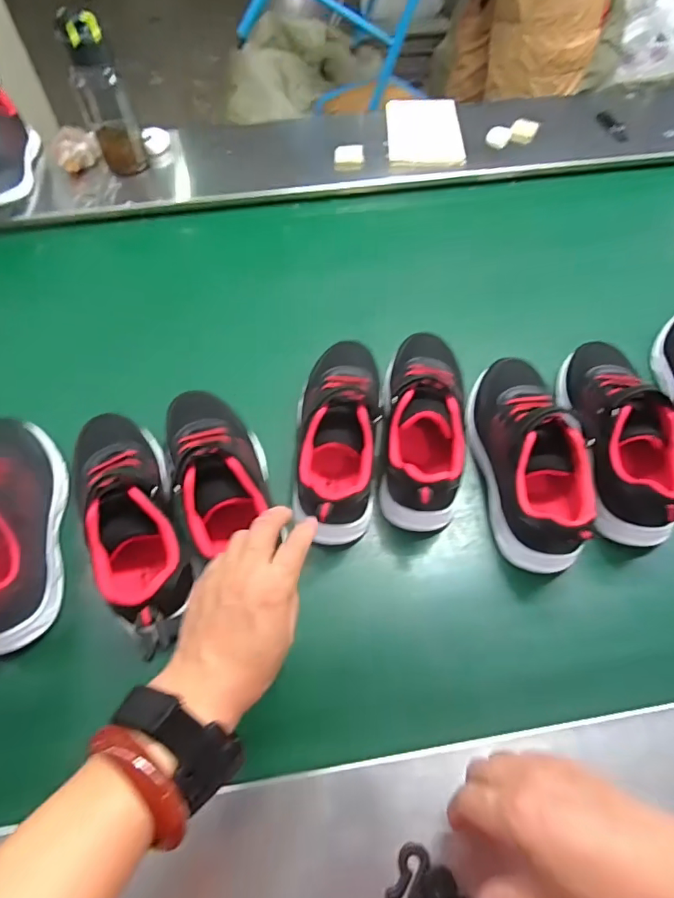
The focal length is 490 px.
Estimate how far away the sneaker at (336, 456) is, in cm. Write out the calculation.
Edges: (345, 341), (328, 547)
Actual size across the line of sight ≈ 21.6 cm
Apparent size = √((345 - 328)² + (547 - 341)²) = 207 px
Distance = focal length × actual size / apparent size = 490 × 21.6 / 207 = 51.1 cm
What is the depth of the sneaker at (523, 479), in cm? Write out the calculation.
Edges: (504, 357), (562, 572)
Actual size across the line of sight ≈ 22.7 cm
Apparent size = √((562 - 504)² + (572 - 357)²) = 223 px
Distance = focal length × actual size / apparent size = 490 × 22.7 / 223 = 49.9 cm
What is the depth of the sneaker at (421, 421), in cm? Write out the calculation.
Edges: (428, 332), (418, 533)
Actual size across the line of sight ≈ 21.4 cm
Apparent size = √((428 - 418)² + (533 - 332)²) = 201 px
Distance = focal length × actual size / apparent size = 490 × 21.4 / 201 = 52.2 cm
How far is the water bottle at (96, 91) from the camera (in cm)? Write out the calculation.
Edges: (67, 7), (130, 176)
Actual size across the line of sight ≈ 28.1 cm
Apparent size = √((130 - 67)² + (176 - 7)²) = 180 px
Distance = focal length × actual size / apparent size = 490 × 28.1 / 180 = 76.5 cm
